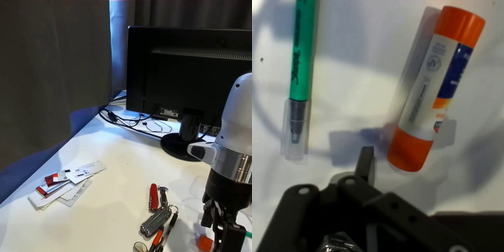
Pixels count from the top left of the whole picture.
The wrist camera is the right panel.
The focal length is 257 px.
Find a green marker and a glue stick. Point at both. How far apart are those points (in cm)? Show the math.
Green marker: pixel (302, 56), depth ~ 14.3 cm
Glue stick: pixel (429, 84), depth ~ 15.2 cm
Difference in the image plane ~ 7.4 cm
Depth difference = 15.2 - 14.3 = 0.9 cm
Total distance = sqrt(difference in the image plane**2 + depth difference**2) = sqrt(7.4**2 + 0.9**2) = 7.5 cm
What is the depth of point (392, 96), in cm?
17.5
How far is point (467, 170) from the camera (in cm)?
21.6
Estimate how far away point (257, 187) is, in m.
0.177
